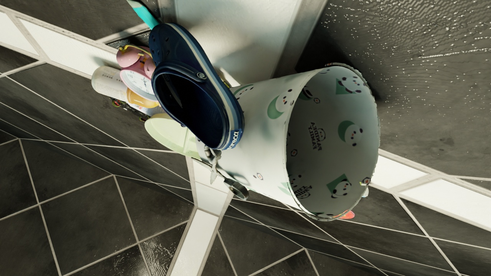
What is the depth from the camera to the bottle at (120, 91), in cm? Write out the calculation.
Edge pixels: (91, 80), (159, 103)
Real span parallel to the image plane ~ 17.1 cm
Span in the image = sqrt((159 - 91)**2 + (103 - 80)**2) = 72 px
Focal length ~ 350 px
Depth = focal length * real span / span in the image = 350 * 17.1 / 72 = 83.1 cm
